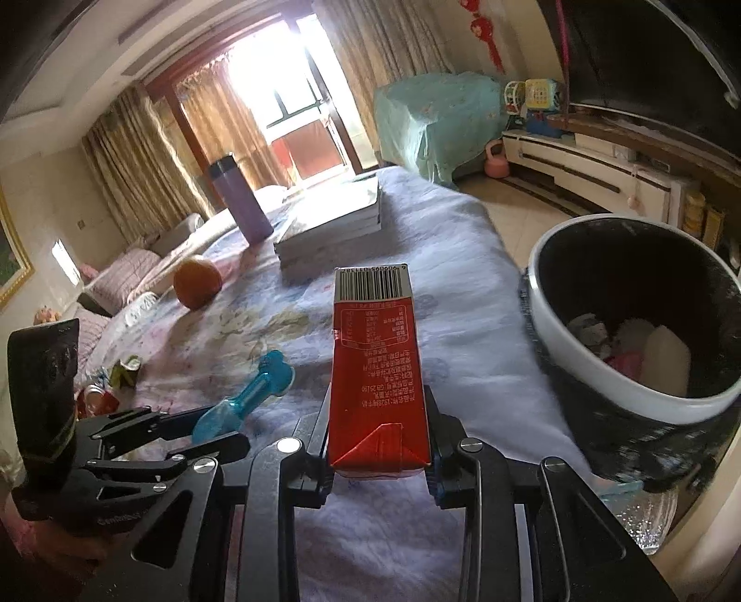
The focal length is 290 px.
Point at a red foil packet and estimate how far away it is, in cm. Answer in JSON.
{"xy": [379, 435], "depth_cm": 8.0}
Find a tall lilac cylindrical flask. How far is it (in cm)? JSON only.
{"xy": [225, 174], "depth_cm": 44.2}
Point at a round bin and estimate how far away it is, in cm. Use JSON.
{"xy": [613, 268], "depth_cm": 20.4}
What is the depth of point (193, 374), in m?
0.274
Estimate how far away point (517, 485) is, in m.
0.063
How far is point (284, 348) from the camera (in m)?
0.244
